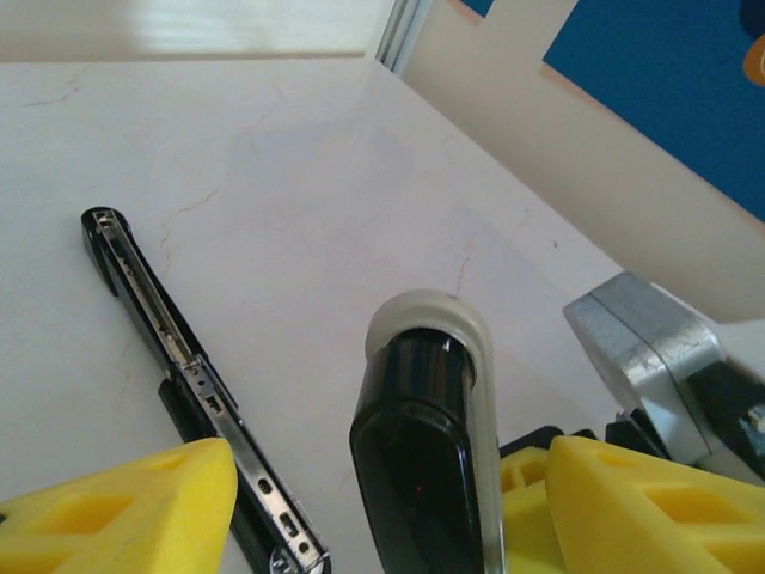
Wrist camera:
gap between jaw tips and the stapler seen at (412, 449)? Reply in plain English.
The distance from the fingertips to the stapler seen at (412, 449) is 9 mm.
